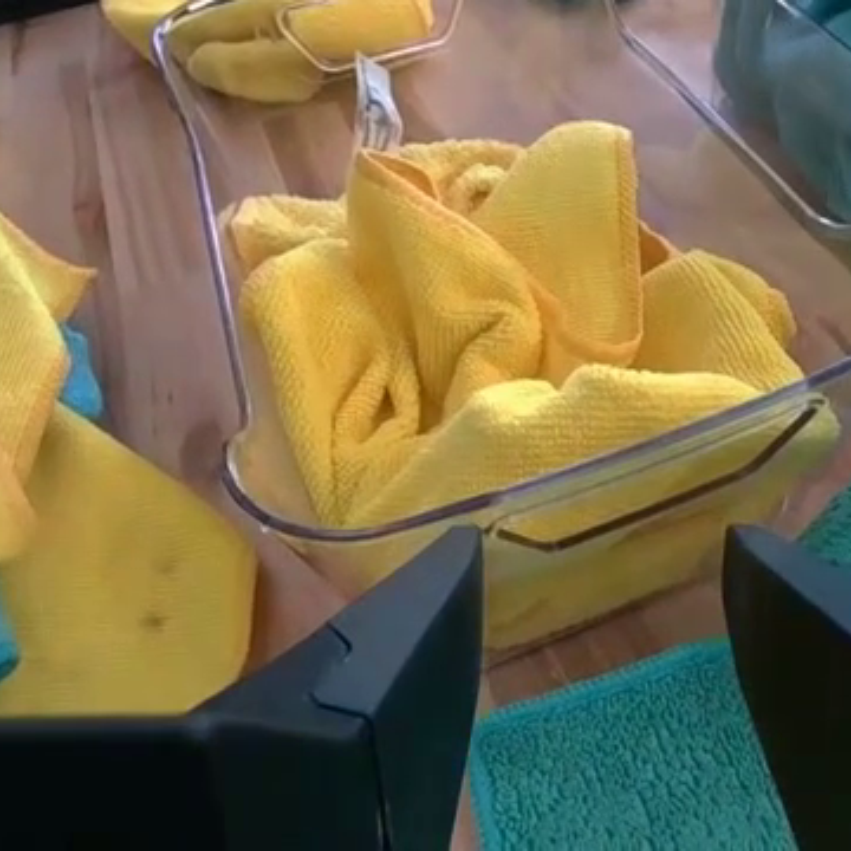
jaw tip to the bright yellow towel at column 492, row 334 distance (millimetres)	139
